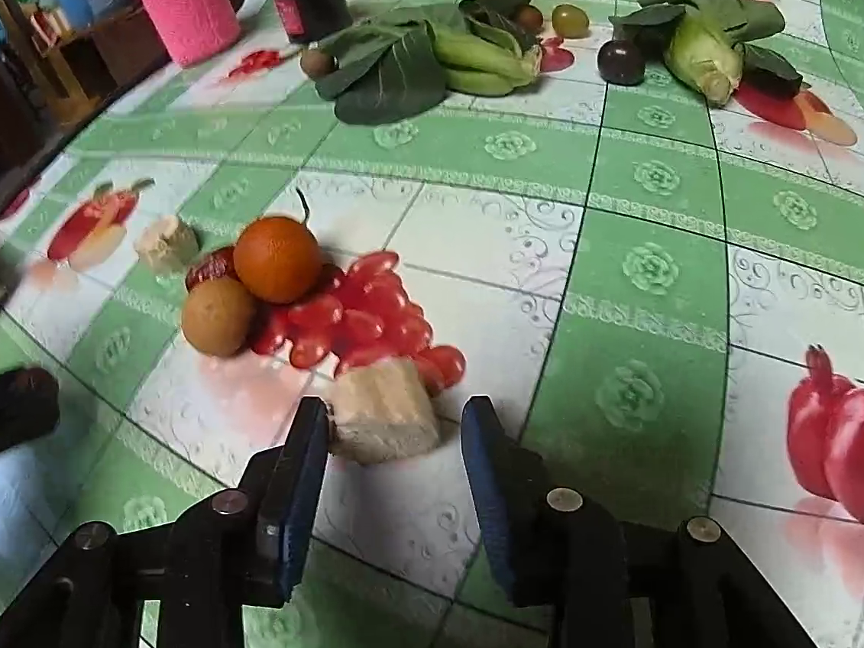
**To get the dark plum over to the beige block at pixel column 383, row 416, would it have to go right or left in the image?
A. right
B. left**
B

**camera-relative depth of the dark plum versus the beige block at pixel column 383, row 416: closer or farther?
A. farther
B. closer**
A

**In the displayed image, does the beige block at pixel column 383, row 416 lie down or up relative to the dark plum?
A. up
B. down**
B

